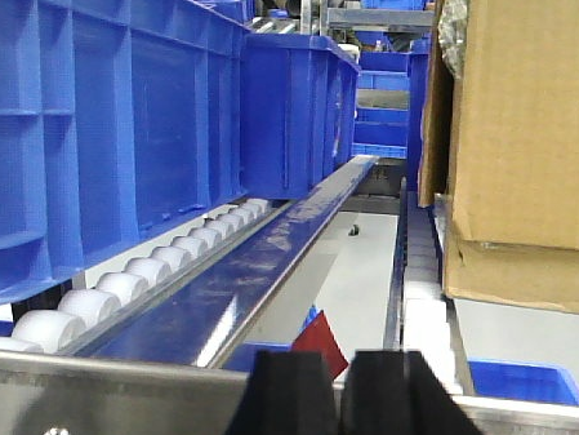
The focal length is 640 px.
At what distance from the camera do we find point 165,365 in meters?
0.187

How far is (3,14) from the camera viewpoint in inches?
10.50

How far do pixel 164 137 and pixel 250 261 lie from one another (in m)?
0.158

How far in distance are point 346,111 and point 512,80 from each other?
0.600m

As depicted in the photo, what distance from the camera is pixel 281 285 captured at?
31.0cm

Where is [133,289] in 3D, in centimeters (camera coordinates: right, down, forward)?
(-8.6, 4.0, 35.8)

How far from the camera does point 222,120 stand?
592 millimetres

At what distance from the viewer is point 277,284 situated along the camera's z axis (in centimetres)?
30.5

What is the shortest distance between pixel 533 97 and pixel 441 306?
0.118 meters

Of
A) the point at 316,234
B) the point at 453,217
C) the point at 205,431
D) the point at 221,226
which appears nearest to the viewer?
the point at 205,431

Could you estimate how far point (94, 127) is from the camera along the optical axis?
0.349m

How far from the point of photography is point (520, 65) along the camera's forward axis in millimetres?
305

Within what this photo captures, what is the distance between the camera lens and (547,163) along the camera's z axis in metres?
0.306

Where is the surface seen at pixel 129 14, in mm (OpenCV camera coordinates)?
(-90, -115, 370)

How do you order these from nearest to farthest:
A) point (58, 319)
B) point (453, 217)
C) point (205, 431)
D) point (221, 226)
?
point (205, 431)
point (58, 319)
point (453, 217)
point (221, 226)

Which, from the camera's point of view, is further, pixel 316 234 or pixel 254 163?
pixel 254 163

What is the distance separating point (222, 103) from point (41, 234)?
0.318 m

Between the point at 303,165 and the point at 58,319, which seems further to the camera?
the point at 303,165

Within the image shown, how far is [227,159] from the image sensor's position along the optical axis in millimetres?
615

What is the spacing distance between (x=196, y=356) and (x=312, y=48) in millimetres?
474

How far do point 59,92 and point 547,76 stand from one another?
0.232 metres

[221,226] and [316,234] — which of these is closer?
[316,234]

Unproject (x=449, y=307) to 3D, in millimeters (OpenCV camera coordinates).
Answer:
(88, 50, 340)
